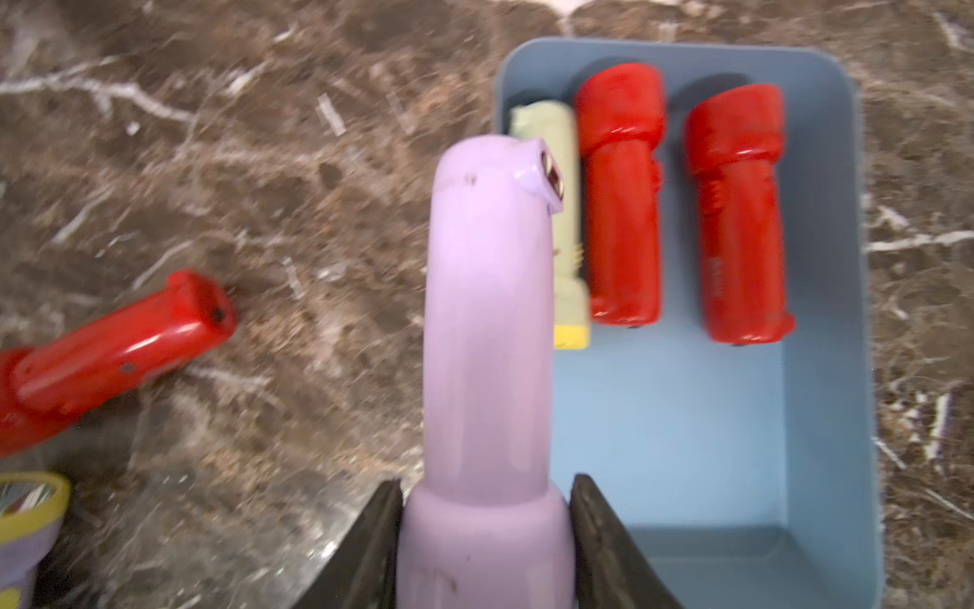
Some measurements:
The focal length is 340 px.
the red plastic flashlight at (620, 102) width (real) ... 35 millimetres
range to the red plastic flashlight at (620, 102) ... 170 millimetres
